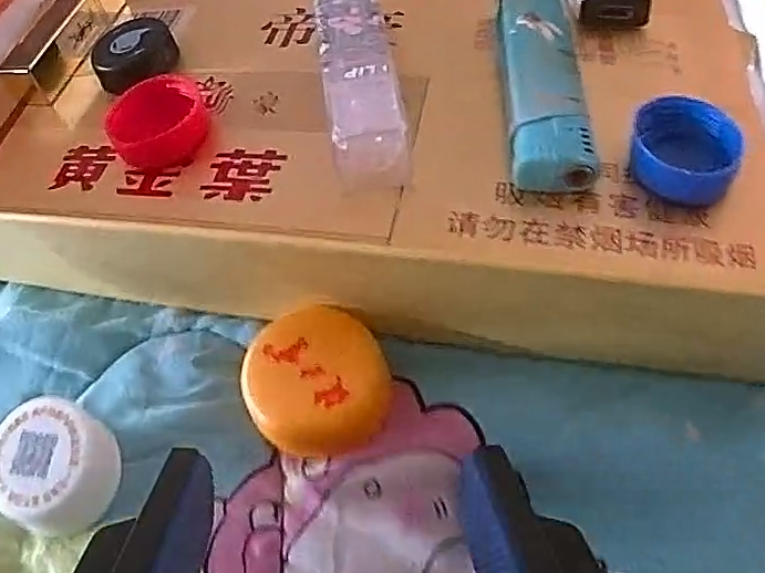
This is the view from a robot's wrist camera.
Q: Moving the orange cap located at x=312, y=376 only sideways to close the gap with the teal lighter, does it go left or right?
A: right
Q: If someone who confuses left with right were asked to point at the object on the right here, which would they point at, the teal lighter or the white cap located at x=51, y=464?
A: the white cap
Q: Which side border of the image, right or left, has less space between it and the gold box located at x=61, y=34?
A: left
